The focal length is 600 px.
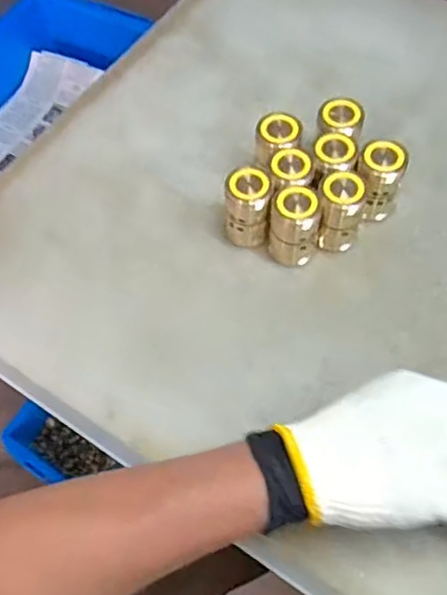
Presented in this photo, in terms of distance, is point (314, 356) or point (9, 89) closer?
point (314, 356)

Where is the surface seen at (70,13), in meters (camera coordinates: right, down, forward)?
(-0.268, -0.498, 1.064)

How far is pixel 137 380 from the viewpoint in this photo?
459mm

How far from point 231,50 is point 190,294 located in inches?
11.91

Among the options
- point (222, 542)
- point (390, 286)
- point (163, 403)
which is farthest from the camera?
point (390, 286)

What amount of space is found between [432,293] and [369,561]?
21.8 cm

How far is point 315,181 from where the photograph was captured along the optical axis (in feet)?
1.61

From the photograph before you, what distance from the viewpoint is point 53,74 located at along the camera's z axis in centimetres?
103.5

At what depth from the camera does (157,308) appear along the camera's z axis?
0.49m

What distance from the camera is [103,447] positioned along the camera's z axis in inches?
17.74

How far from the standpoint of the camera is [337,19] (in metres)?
0.66

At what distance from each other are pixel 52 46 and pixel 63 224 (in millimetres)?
667

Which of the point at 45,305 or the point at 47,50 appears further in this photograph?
the point at 47,50

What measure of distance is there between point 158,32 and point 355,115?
274mm

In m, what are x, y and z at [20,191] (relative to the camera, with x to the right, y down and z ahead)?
(-0.195, -0.102, 0.572)

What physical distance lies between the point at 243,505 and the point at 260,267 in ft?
0.77

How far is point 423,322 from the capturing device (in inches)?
18.95

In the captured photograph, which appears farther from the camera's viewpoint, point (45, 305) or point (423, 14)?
point (423, 14)

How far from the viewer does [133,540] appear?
32.0 cm

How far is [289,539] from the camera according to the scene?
408 millimetres

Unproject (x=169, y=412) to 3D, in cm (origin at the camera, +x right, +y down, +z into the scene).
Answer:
(-4.1, 8.7, 44.3)

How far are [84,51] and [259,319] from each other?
32.56 inches

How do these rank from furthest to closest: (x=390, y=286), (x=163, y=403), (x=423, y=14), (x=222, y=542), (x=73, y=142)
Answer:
(x=423, y=14) > (x=73, y=142) > (x=390, y=286) > (x=163, y=403) > (x=222, y=542)
